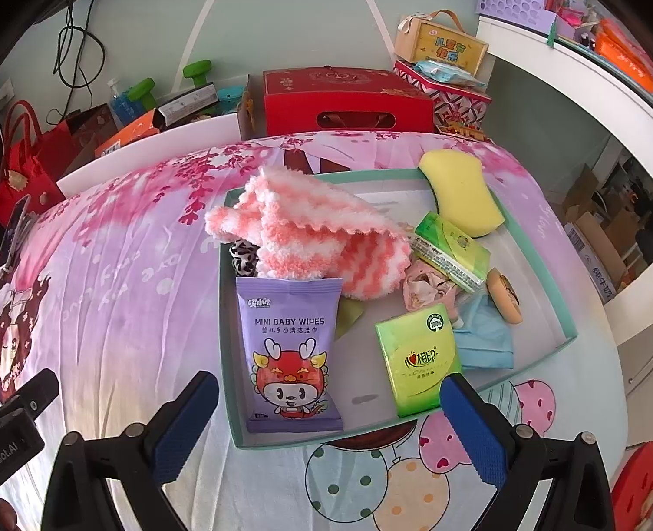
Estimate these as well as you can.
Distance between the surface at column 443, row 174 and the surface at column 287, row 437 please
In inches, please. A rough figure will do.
My estimate is 11 in.
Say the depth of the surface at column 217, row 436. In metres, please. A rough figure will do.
Its depth is about 0.15 m.
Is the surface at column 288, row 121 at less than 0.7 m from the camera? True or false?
true
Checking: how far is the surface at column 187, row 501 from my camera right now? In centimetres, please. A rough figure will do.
Close to 11 cm.
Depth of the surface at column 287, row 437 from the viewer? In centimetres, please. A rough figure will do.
That's 15 cm.
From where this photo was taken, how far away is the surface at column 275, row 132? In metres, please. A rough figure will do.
Estimated at 0.43 m.
